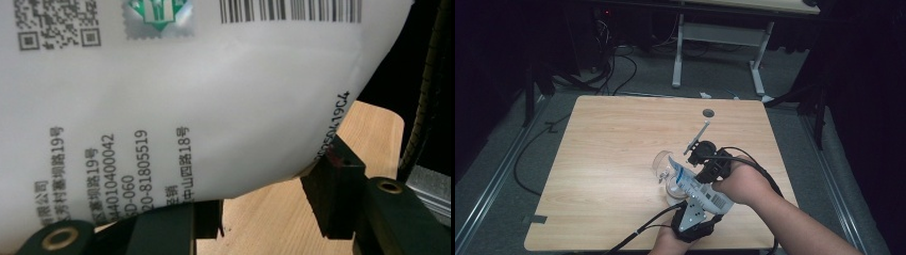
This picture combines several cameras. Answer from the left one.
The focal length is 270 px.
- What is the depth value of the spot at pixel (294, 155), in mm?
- About 69 mm
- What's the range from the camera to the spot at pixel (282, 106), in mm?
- About 63 mm
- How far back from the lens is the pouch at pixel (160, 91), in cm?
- About 5.9 cm
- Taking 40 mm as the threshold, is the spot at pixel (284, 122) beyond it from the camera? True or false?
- True
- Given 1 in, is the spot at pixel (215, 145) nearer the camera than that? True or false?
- False
